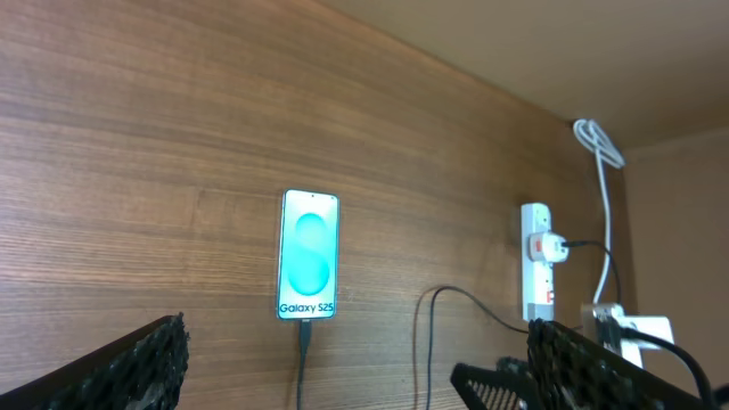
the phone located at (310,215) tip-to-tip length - 14.4 cm.
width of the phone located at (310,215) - 6.9 cm.
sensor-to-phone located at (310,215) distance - 43.5 cm.
